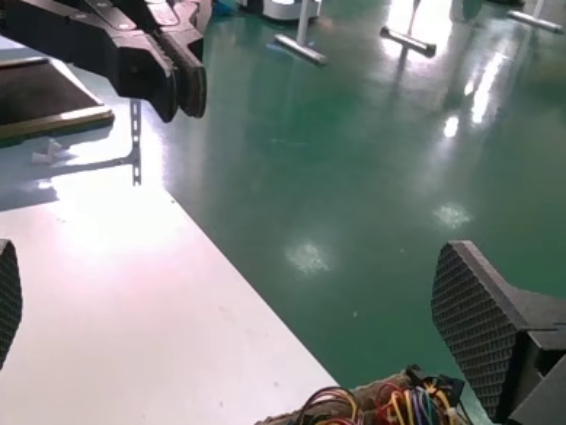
- Looking at this photo, would you say the spot at 252,246 is nearer to the camera than the spot at 559,66?
- yes
- Of the spot at 421,264 and the spot at 313,54, is the latter farther from the camera?
- yes
- At what distance from the camera does the spot at 441,418 appear?
- ~0.39 m
- the depth at the spot at 296,96?
- ~2.99 m
